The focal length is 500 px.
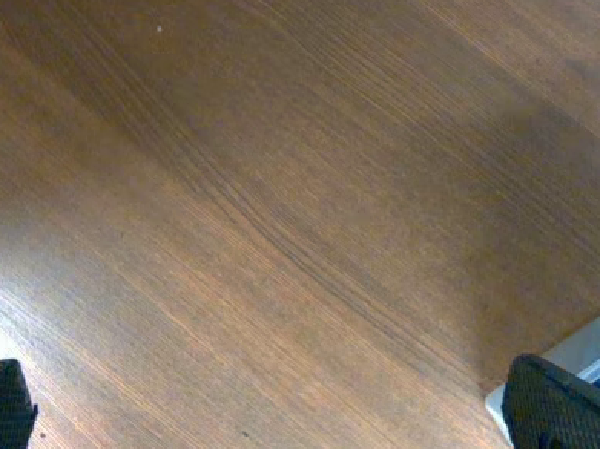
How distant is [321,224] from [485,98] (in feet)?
0.64

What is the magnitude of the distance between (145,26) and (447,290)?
380 millimetres

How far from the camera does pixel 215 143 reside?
0.46m

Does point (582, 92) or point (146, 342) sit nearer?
point (146, 342)

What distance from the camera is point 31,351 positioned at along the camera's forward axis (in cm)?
44.0

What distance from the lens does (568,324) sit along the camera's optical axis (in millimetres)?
455

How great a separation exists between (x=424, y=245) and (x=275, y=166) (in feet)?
0.51

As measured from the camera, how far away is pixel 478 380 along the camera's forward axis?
0.45 metres

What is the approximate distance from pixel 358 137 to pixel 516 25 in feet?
0.62

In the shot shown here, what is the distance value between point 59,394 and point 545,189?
0.48 meters

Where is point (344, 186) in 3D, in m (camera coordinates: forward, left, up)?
(0.463, -0.040, 0.036)

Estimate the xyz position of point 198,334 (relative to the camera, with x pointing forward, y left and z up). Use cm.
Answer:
(44.6, 9.1, -9.9)

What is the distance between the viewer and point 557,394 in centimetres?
8.2

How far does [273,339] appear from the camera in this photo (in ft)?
1.47

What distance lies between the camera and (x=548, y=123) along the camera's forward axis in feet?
1.55

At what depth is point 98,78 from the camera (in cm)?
46.7

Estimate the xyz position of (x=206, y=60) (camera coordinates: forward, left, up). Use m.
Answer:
(0.472, 0.091, 0.159)

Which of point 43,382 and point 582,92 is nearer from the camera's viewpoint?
point 43,382

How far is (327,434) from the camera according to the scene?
441 mm

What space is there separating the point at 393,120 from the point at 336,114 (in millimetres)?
53
